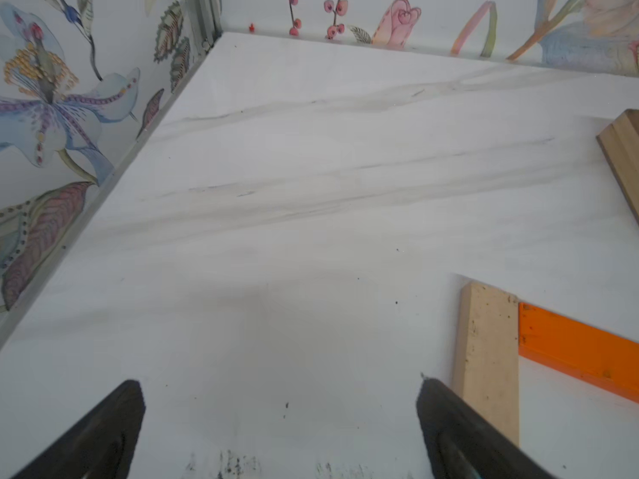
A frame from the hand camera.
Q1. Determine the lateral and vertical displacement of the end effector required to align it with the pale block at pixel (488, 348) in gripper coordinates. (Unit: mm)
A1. 124 to the right and 48 down

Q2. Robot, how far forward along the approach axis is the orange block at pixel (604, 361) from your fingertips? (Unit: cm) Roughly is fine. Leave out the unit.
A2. 6

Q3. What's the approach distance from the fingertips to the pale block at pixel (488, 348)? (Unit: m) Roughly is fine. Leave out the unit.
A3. 0.06

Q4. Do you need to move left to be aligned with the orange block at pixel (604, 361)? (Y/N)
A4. N

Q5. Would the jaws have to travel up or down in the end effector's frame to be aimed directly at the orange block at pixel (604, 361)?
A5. down

